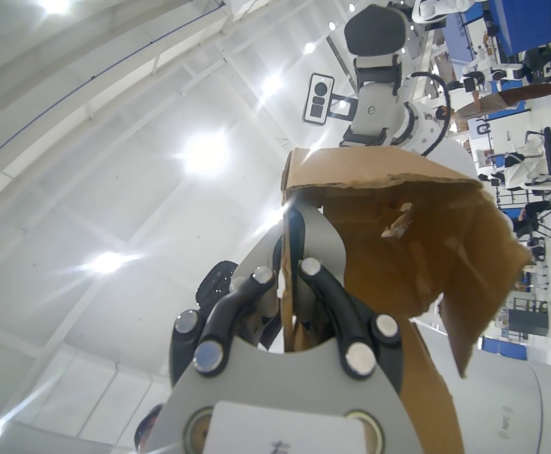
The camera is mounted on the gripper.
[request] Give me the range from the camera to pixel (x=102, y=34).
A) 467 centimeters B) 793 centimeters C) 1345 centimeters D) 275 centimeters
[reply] D) 275 centimeters
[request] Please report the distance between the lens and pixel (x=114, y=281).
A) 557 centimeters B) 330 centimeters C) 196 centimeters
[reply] B) 330 centimeters
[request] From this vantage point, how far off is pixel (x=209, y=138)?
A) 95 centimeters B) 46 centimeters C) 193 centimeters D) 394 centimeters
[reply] D) 394 centimeters
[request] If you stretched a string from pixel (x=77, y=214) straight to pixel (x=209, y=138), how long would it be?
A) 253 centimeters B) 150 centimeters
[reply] A) 253 centimeters
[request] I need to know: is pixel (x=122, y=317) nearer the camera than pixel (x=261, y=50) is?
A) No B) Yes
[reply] B) Yes
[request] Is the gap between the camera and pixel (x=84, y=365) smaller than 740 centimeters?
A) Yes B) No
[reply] A) Yes
